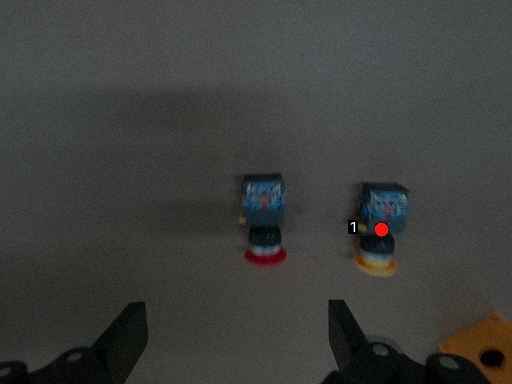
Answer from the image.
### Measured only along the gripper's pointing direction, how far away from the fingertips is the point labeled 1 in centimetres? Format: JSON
{"value_cm": 9.8}

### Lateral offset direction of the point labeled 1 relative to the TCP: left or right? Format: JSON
{"value": "right"}

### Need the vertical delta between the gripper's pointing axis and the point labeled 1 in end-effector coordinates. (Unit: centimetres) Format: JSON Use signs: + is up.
{"up_cm": 1.8}

